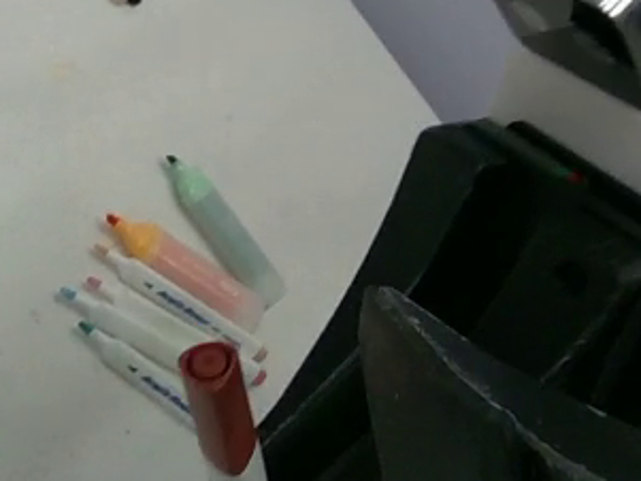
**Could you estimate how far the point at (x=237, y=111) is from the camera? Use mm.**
546 mm or so.

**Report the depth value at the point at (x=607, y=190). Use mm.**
That's 195 mm.

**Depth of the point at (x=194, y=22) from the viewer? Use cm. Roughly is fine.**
About 56 cm from the camera.

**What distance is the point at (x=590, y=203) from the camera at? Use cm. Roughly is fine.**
19 cm from the camera.

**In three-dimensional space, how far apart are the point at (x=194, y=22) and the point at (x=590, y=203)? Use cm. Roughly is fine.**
roughly 42 cm

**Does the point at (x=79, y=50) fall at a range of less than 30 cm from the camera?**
No.

